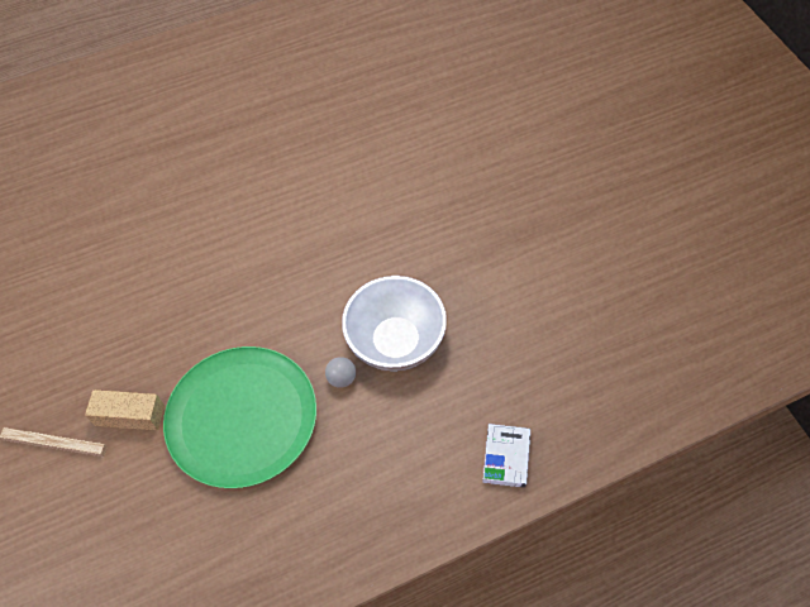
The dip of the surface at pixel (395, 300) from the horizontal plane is 44 degrees.
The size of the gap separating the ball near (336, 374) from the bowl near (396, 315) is 0.4 in.
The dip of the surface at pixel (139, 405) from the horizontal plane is 0 degrees.
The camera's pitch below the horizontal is 60 degrees.
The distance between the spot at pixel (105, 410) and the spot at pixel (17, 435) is 4.4 in.
